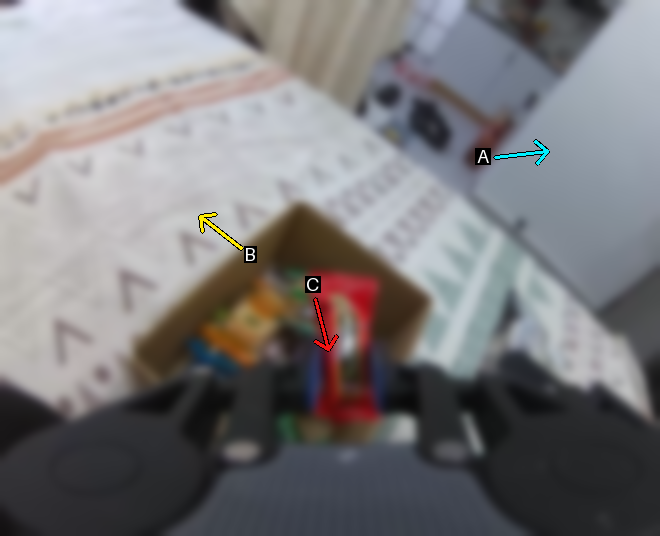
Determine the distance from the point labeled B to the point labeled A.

About 149.3 cm.

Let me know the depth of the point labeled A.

About 128.9 cm.

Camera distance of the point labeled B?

About 38.2 cm.

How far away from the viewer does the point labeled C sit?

About 13.6 cm.

